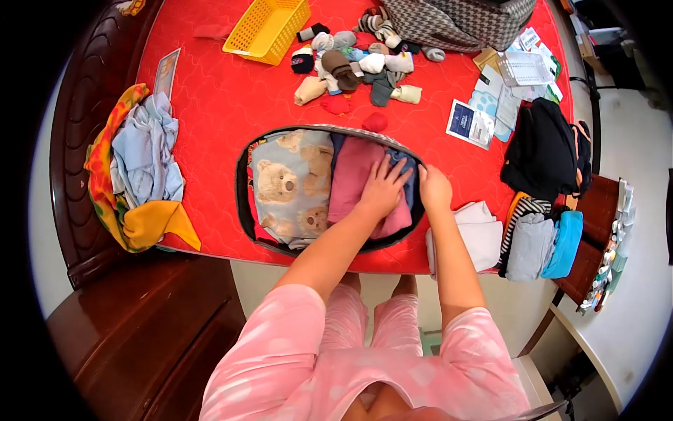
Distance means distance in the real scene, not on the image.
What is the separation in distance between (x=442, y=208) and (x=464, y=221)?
0.243m

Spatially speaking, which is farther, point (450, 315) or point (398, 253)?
point (398, 253)

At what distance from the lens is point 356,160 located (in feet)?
1.742

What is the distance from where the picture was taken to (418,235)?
0.694 metres

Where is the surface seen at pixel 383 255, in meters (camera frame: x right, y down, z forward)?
(0.095, 0.129, 0.725)

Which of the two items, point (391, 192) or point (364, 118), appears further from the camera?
point (364, 118)

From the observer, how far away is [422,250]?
0.702 m

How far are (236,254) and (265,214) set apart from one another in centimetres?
35.8

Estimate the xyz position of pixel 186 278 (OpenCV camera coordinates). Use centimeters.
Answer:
(-82.6, 29.9, 77.6)

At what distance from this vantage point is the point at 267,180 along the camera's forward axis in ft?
1.679

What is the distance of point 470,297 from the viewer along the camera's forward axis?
34.4 cm

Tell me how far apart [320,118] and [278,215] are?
12.28 inches

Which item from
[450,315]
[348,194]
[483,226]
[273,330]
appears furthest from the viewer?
[483,226]

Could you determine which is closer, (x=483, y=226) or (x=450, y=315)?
(x=450, y=315)

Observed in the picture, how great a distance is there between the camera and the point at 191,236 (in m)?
0.740

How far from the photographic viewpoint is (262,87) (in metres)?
0.559

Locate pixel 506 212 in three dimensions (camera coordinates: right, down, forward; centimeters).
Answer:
(55.5, -1.7, 65.4)

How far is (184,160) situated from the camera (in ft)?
2.080

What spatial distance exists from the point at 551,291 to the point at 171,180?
2.589 metres

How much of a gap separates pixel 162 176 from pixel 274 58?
24.87 inches

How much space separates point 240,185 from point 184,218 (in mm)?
492

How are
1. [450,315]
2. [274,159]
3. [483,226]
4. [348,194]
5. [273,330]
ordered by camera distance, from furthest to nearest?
[483,226] > [348,194] > [274,159] > [450,315] > [273,330]

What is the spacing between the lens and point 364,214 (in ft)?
1.471
